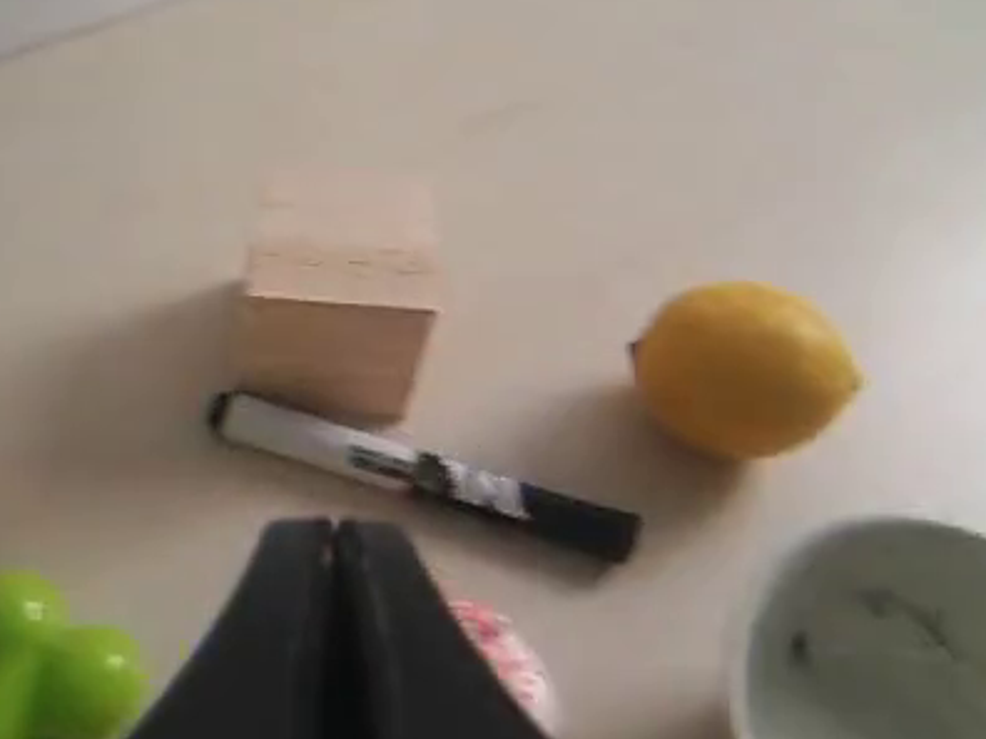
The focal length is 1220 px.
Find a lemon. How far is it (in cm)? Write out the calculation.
Location: (745, 367)
Endpoints: (672, 298), (811, 437)
Span in the image = √((811 - 672)² + (437 - 298)²) = 197 px
Real span ≈ 6.1 cm
Distance from the camera = focal length × real span / span in the image = 1220 × 6.1 / 197 = 37.8 cm
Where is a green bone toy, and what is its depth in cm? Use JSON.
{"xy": [58, 683], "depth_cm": 31.3}
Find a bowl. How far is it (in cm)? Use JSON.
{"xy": [932, 700], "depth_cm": 35.9}
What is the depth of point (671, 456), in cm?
41.4
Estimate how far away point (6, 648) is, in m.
0.32
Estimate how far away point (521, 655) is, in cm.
31.9
